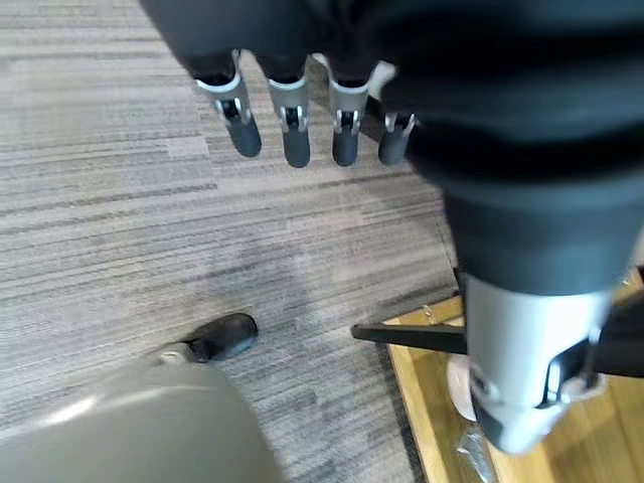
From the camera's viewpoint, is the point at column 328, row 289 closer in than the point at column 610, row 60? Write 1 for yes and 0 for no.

0

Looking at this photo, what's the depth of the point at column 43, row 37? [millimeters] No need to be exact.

518 mm

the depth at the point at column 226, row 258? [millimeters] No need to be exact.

555 mm

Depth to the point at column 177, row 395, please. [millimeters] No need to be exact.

185 mm

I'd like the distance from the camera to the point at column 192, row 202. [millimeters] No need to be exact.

550 mm

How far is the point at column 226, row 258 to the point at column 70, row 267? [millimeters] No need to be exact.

230 mm

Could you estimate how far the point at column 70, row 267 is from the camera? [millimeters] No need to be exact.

489 mm

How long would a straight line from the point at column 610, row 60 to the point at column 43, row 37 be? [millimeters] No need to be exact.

783 mm

